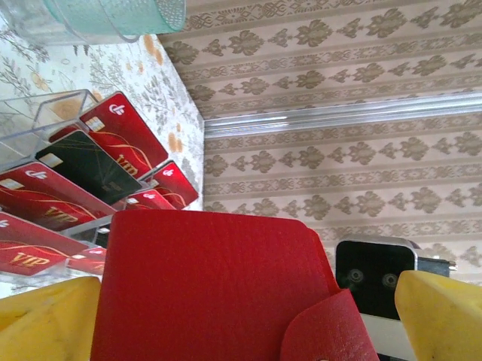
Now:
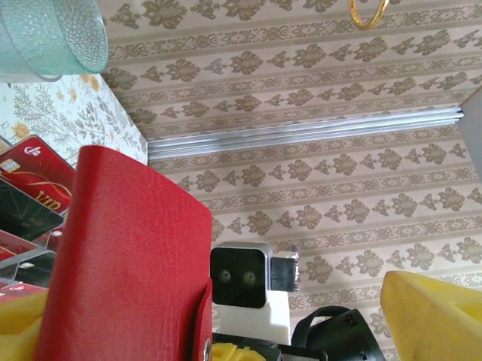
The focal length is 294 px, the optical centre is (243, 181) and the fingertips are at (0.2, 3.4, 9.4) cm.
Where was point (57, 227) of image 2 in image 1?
[134, 194]
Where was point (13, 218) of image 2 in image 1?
[95, 180]
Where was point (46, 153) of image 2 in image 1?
[129, 113]
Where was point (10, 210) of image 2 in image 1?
[93, 172]
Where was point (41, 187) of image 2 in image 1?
[121, 150]
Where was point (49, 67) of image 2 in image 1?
[130, 24]
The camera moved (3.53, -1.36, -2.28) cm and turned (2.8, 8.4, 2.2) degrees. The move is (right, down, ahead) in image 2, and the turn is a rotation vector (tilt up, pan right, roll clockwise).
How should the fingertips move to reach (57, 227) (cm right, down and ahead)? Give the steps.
Match in image 1: (134, 194)
Lens distortion: small
Without the rotation = (134, 194) rotated by (-2.8, -8.4, -2.2) degrees = (82, 215)
Disparity in x = 82 - 57 = 25 px
Pixels from centre = 82 - 243 = -161 px
Depth = (focal length * move right - pixels from centre * move ahead) / disparity = (294 * 3.53 - (-161) * (-2.28)) / 25 = (1037.82 - 367.08) / 25 = 670.74 / 25 = 26.8 cm
Right of the camera: about -17.1 cm
Down from the camera: about 4.3 cm
From the fingertips = (right, down, depth) - fingertips = (-17.1, 4.3, 26.8) - (0.2, 3.4, 9.4) = (-17.3, 0.9, 17.4) cm
Is that point where the fingertips would close? no
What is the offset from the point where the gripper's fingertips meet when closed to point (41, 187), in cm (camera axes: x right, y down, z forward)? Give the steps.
Match in image 1: (121, 150)
Lens distortion: small, but the point shifts too little to triangulate reliably
Depth by eye: about 23.4 cm
Right of the camera: about -16.3 cm
Down from the camera: about 0.5 cm
From the fingertips = (right, down, depth) - fingertips = (-16.3, 0.5, 23.4) - (0.2, 3.4, 9.4) = (-16.5, -2.9, 14.0) cm
Is that point where the fingertips would close? no
